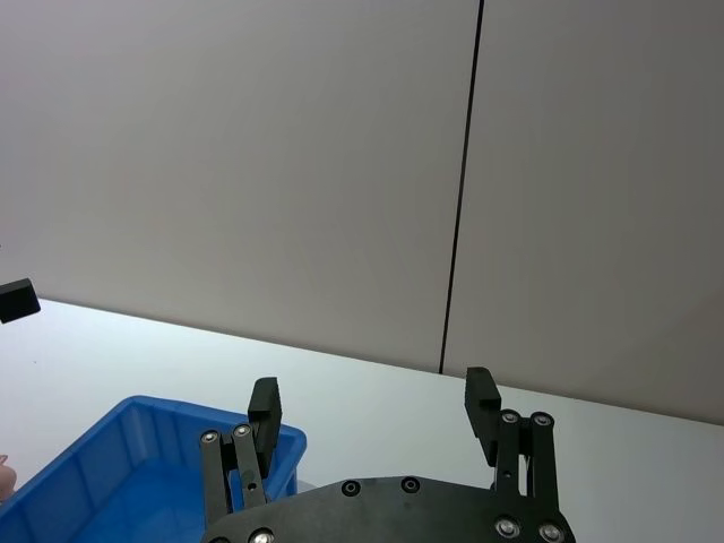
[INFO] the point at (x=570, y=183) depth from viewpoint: 44.0cm.
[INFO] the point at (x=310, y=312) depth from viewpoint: 59.9cm.
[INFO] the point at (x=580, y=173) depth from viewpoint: 43.4cm.
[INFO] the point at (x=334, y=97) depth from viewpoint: 48.7cm.
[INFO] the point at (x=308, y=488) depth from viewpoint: 40.4cm.
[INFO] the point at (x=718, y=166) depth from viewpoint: 39.3cm.
